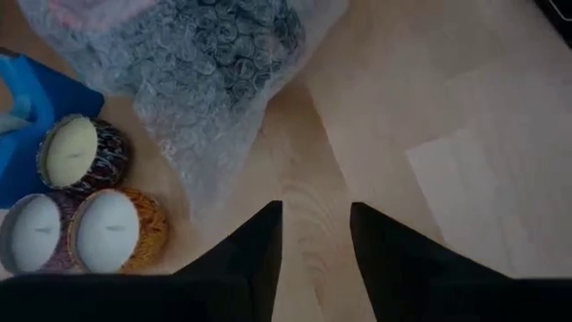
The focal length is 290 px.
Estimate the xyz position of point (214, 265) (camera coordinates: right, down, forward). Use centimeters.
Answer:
(-1.6, 2.1, 6.0)

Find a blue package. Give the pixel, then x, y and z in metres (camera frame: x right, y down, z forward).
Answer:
(27, 93), at (-0.202, -0.054, 0.221)

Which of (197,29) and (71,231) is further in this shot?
(71,231)

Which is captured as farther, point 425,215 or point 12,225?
point 12,225

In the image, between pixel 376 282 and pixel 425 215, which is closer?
pixel 376 282

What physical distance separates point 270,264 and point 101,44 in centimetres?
13.0

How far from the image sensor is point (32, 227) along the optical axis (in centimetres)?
21.3

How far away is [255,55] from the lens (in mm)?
154

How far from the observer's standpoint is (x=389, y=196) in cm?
19.0

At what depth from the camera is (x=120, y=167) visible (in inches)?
8.96

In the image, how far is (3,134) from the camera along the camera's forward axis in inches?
8.45

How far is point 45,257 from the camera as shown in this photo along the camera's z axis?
203 mm

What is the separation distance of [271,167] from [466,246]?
13.5 centimetres

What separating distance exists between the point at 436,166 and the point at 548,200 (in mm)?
63

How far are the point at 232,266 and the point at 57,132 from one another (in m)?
0.244

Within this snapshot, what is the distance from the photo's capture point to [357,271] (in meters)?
0.184

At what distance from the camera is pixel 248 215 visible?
209mm

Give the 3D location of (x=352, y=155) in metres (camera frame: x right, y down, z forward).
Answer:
(0.045, -0.006, 0.202)
